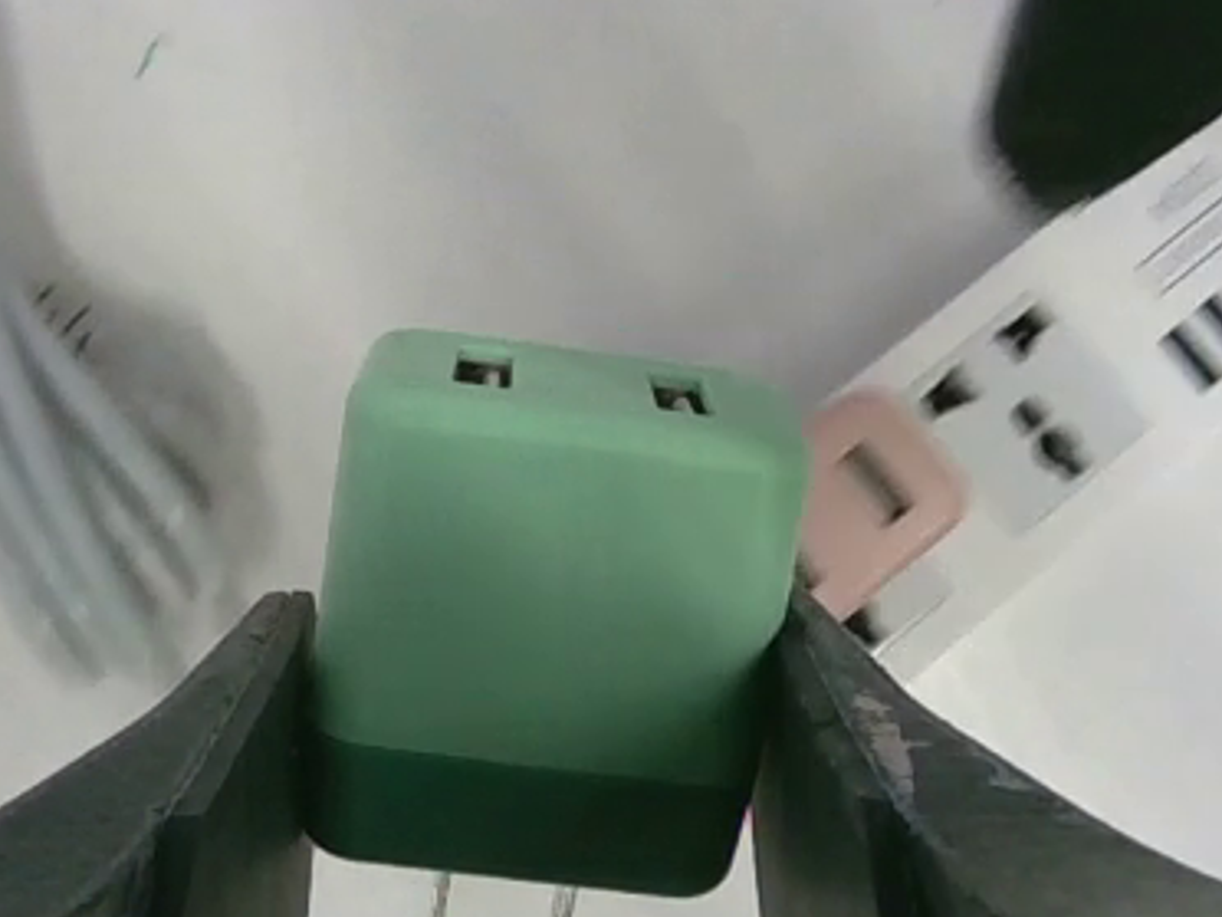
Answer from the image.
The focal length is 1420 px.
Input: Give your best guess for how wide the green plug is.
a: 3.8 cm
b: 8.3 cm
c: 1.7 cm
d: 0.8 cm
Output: a
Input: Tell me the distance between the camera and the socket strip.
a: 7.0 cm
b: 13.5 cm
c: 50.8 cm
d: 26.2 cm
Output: d
